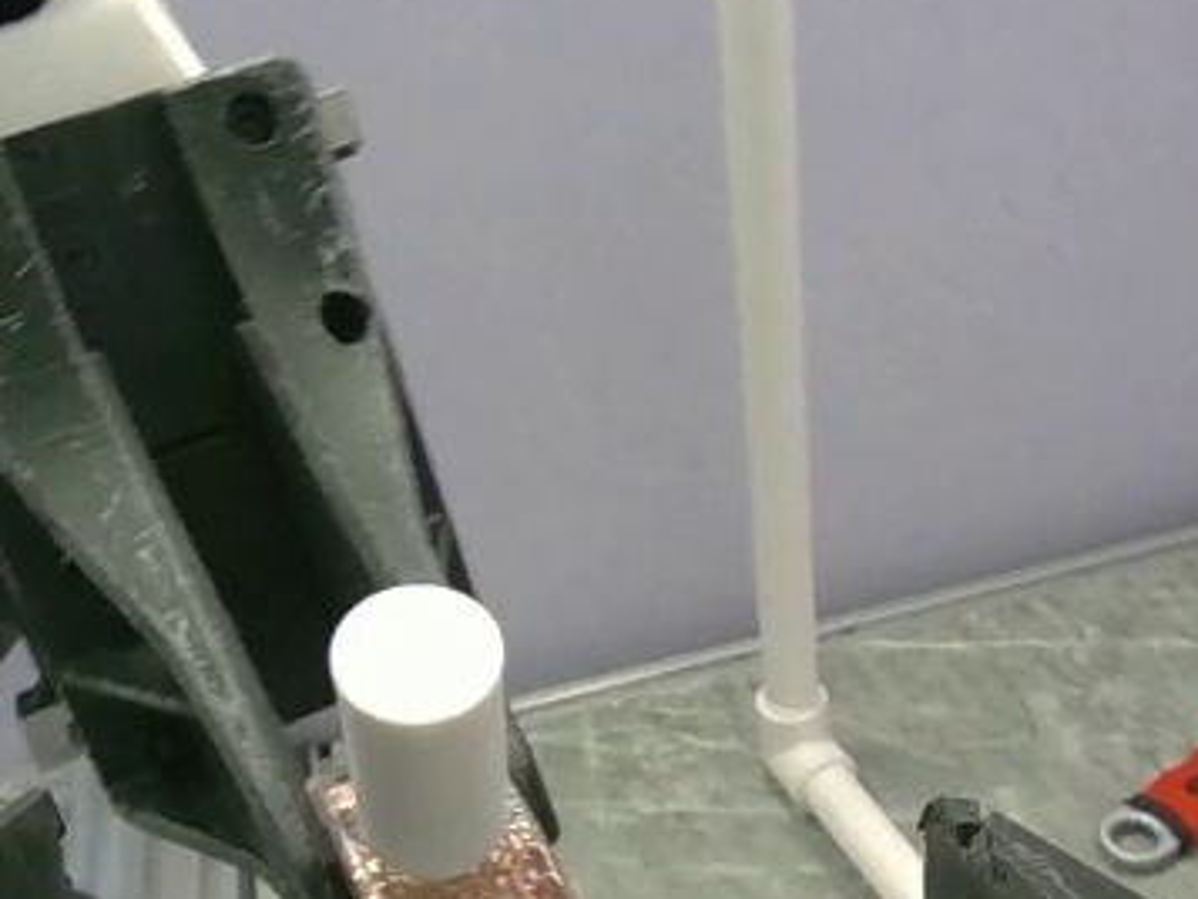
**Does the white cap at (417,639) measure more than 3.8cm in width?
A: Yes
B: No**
B

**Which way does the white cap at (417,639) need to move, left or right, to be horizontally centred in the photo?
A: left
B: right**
B

